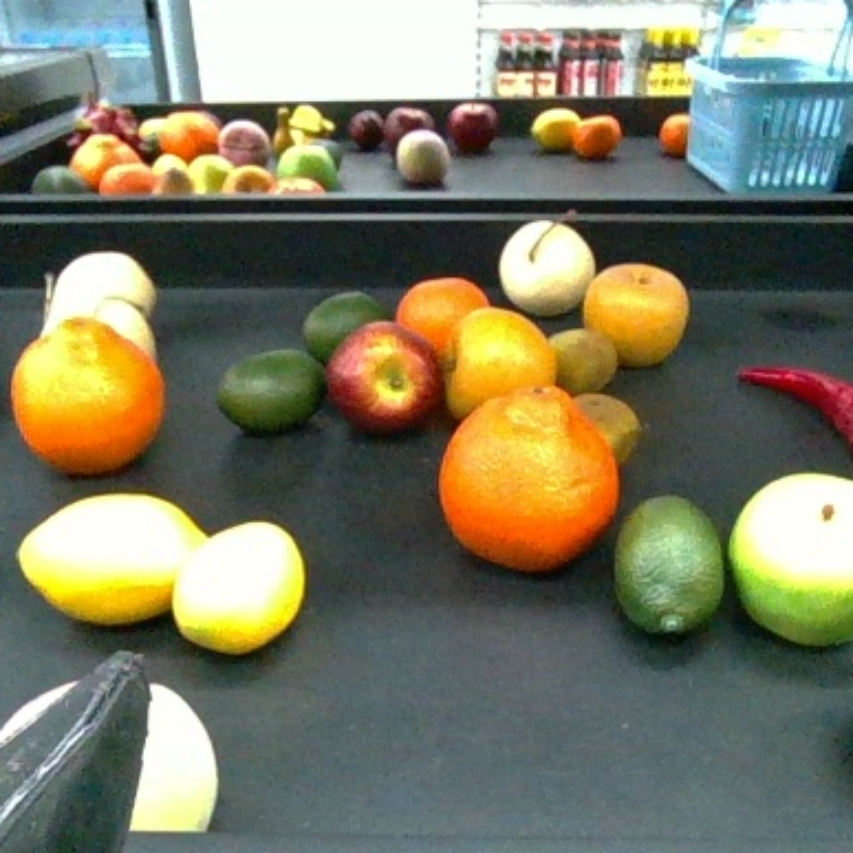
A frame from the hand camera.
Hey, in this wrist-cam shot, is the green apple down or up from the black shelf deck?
up
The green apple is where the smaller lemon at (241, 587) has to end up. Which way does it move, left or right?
right
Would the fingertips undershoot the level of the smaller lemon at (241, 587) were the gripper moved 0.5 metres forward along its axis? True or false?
False
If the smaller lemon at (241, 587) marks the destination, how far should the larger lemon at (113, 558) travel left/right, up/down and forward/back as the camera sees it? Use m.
right by 0.07, down by 0.01, back by 0.01
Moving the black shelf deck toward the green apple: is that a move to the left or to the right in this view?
right
